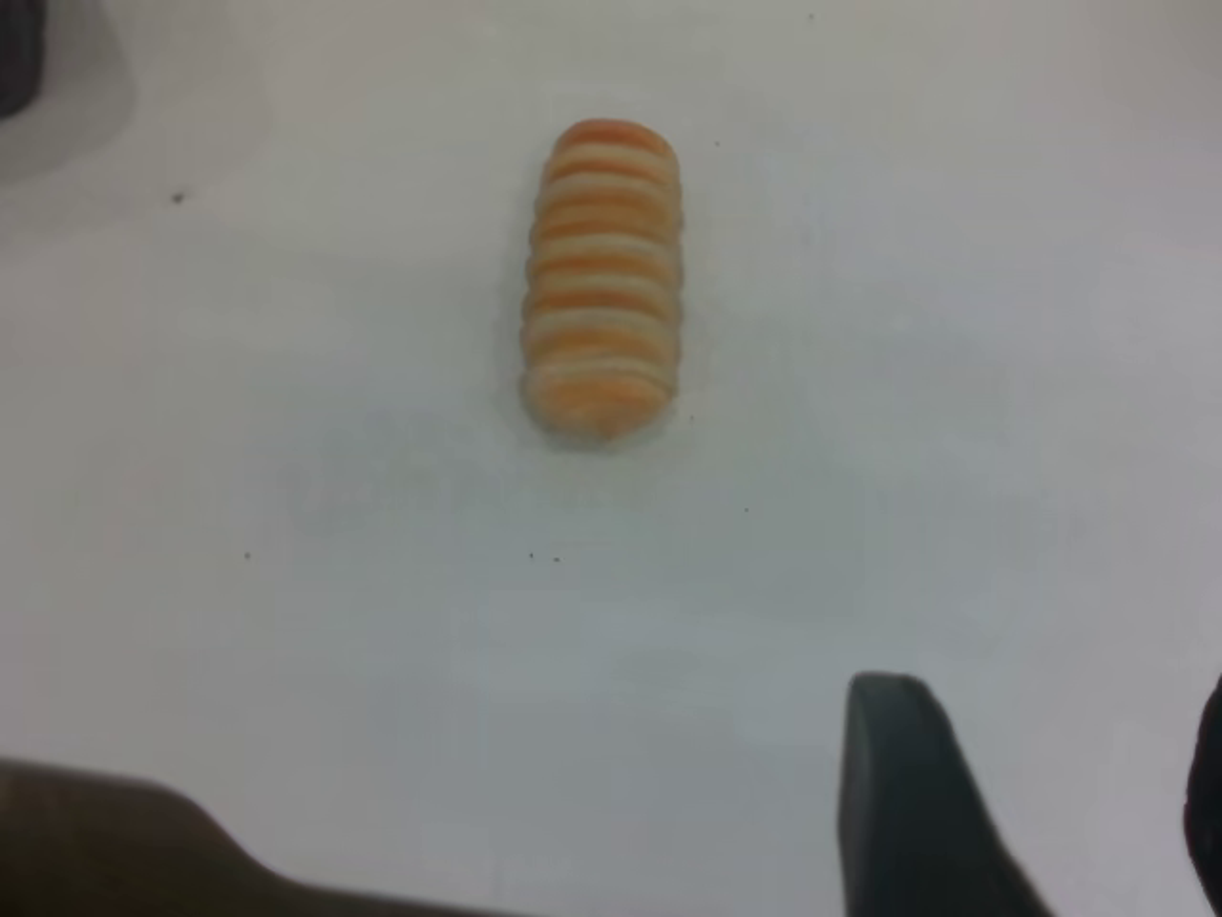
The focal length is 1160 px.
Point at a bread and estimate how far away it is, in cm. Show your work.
Position in the image: (600, 310)
Edges: (530, 276), (681, 284)
Apparent size = √((681 - 530)² + (284 - 276)²) = 151 px
Actual size ≈ 6.0 cm
Depth = focal length × actual size / apparent size = 1160 × 6.0 / 151 = 46.1 cm
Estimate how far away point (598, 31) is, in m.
0.56
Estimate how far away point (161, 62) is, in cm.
53.9
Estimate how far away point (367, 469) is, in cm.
45.4
